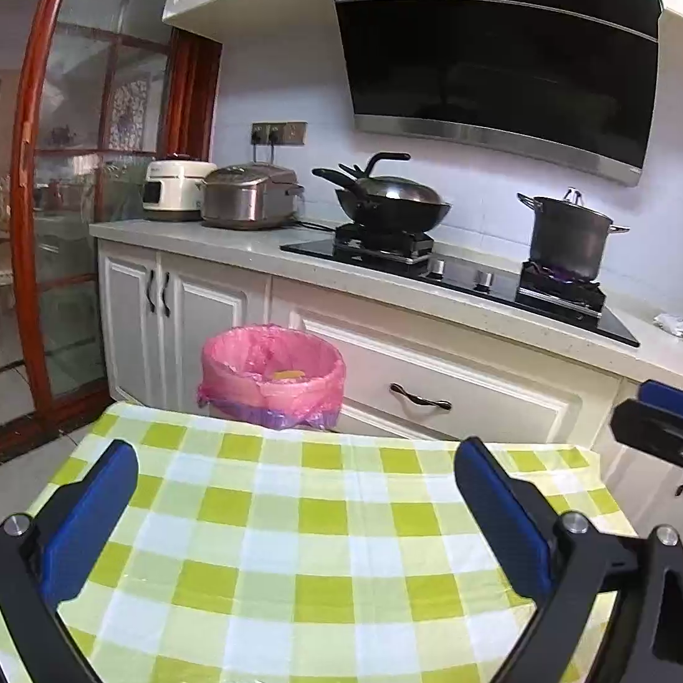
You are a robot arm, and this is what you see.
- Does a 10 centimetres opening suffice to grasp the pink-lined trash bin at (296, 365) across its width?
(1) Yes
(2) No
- (2)
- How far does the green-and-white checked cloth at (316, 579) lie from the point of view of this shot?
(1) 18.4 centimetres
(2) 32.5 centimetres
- (2)
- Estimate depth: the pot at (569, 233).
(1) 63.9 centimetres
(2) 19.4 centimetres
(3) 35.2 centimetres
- (1)
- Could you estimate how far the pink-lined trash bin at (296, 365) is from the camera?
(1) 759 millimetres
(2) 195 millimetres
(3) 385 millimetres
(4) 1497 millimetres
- (1)
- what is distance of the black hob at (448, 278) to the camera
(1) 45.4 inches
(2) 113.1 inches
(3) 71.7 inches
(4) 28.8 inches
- (4)
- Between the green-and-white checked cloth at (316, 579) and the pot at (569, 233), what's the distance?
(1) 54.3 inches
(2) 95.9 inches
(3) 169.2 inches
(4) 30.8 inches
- (4)
